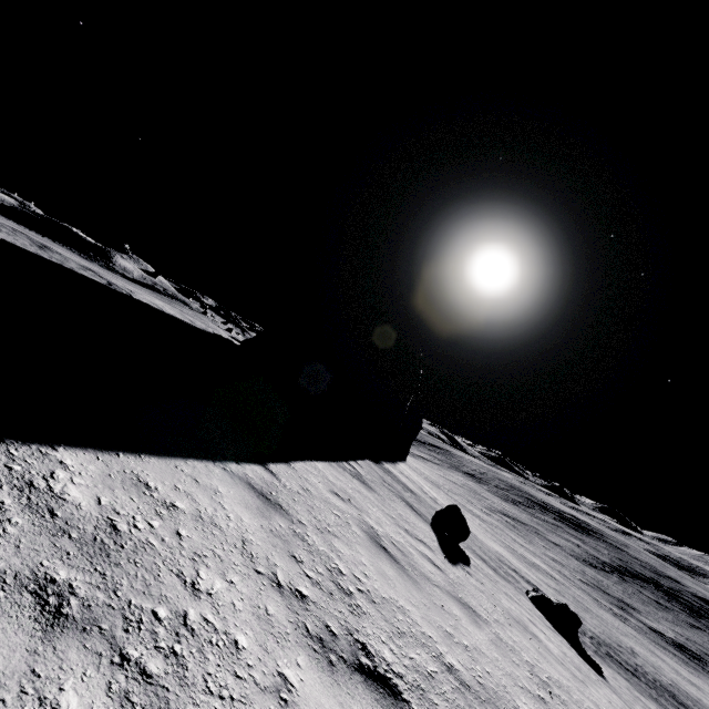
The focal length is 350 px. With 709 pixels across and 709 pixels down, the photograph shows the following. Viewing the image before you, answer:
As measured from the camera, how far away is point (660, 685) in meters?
14.9

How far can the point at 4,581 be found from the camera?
5.23 feet

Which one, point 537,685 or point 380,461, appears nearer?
point 537,685

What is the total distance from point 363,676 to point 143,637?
180 centimetres

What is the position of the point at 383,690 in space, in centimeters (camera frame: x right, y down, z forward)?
(23, 260, 274)

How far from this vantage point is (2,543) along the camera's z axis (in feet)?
5.68

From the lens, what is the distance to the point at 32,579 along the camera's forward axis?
168 cm

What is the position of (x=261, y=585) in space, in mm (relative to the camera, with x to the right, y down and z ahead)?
(-743, 1855, 2848)

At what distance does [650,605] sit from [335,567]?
44067mm

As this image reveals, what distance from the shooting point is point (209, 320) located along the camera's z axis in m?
71.6

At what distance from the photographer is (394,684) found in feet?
9.52

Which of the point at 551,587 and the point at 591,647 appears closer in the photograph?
the point at 591,647

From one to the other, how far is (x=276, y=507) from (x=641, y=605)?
42.0m

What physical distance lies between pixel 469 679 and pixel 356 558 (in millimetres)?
1694

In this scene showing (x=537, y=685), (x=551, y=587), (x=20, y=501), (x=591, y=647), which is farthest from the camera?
(x=551, y=587)

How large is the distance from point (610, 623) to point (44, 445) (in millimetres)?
28892

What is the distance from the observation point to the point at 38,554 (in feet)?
5.93

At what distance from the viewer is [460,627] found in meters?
5.01

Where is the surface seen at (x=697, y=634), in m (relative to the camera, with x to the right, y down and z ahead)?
(29.42, 24.00, 30.42)

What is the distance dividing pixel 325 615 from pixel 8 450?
2695mm

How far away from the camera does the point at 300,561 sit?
3.64 metres

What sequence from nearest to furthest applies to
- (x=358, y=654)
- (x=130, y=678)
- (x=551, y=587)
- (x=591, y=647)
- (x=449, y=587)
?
(x=130, y=678), (x=358, y=654), (x=449, y=587), (x=591, y=647), (x=551, y=587)

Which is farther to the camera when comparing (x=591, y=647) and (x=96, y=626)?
(x=591, y=647)
